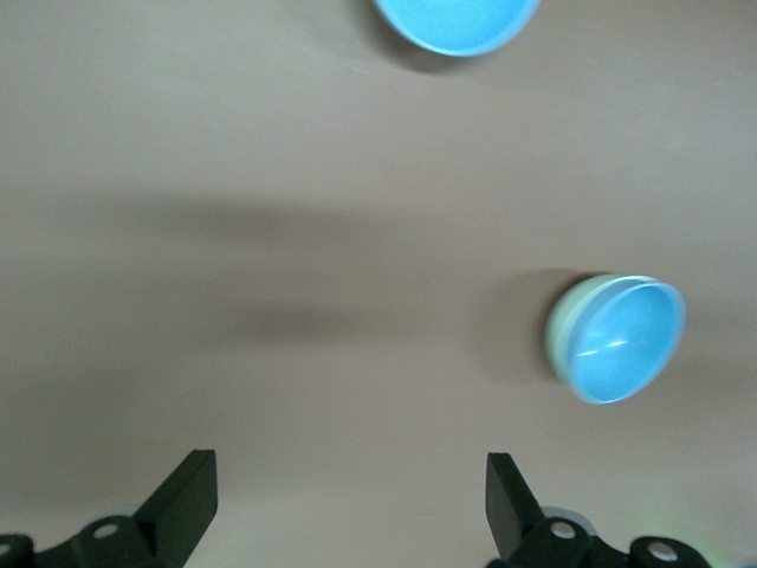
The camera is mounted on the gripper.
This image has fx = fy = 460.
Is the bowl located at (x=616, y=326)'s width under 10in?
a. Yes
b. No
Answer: a.
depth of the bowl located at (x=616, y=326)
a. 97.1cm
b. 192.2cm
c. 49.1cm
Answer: c.
